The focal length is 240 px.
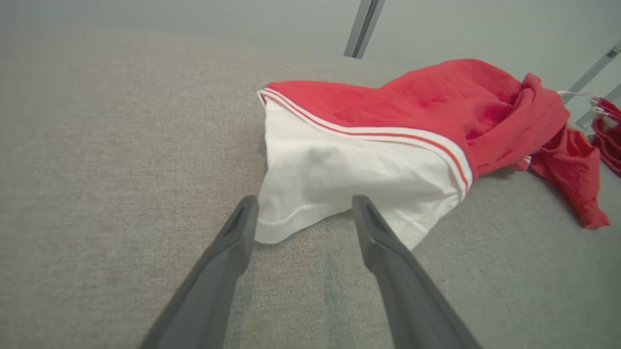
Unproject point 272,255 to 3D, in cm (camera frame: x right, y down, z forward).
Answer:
(-2.2, 4.0, 13.8)

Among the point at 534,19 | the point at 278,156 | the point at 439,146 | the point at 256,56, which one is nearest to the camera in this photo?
the point at 278,156

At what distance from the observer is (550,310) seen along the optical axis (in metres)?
0.164

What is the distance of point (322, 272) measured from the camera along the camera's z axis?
0.139m

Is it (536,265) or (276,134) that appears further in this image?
(536,265)

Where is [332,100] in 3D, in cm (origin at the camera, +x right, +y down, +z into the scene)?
(1.6, -6.5, 18.1)

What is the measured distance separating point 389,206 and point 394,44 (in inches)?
27.82

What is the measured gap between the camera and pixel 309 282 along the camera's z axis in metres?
0.134

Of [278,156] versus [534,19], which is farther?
[534,19]

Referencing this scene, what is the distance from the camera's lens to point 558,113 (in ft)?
0.667

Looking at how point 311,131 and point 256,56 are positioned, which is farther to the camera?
point 256,56

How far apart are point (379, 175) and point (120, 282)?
141mm

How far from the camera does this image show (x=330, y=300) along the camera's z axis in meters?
0.130

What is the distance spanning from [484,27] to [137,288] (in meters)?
0.978

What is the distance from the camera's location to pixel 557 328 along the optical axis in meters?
0.158

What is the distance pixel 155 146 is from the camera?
0.165 meters

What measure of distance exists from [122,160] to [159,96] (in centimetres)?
7.7

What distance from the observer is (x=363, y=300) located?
0.135m

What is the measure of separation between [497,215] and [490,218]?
10mm

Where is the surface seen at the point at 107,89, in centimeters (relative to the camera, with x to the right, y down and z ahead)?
(-17.0, -8.0, 19.2)

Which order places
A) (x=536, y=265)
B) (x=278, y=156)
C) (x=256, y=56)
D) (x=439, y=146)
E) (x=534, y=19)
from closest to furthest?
(x=278, y=156) < (x=439, y=146) < (x=536, y=265) < (x=256, y=56) < (x=534, y=19)

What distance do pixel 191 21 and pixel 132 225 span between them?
1.957ft

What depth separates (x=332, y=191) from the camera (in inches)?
5.45
